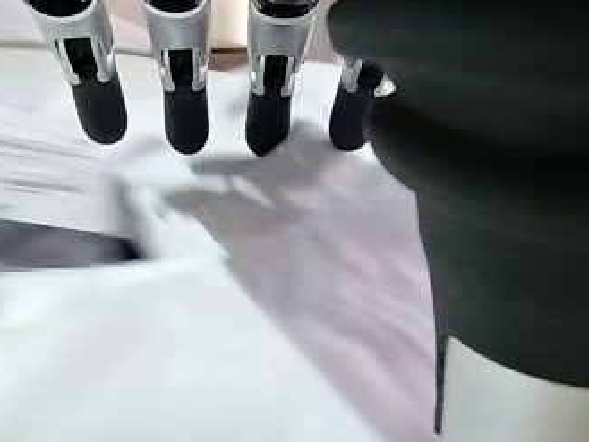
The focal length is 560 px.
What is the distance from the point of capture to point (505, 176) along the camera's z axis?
0.050 m

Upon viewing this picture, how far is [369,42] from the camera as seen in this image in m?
0.056

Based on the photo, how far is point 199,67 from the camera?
0.171 m

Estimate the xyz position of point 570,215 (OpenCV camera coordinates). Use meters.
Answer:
(0.021, 0.000, 0.048)

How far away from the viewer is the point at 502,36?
4.6cm

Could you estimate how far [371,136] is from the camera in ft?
0.199

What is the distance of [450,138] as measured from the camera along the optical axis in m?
0.053

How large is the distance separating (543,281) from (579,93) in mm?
16

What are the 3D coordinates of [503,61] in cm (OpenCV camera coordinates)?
(1.6, -1.2, 4.7)

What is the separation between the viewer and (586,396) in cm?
5.7

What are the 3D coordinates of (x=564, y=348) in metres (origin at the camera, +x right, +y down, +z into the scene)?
(0.025, 0.012, 0.055)

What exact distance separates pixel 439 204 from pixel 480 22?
0.052 ft

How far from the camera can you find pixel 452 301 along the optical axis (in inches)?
2.36

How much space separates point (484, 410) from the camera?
0.206ft

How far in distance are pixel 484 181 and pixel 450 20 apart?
1.3cm

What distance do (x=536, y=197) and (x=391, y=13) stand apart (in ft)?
0.067
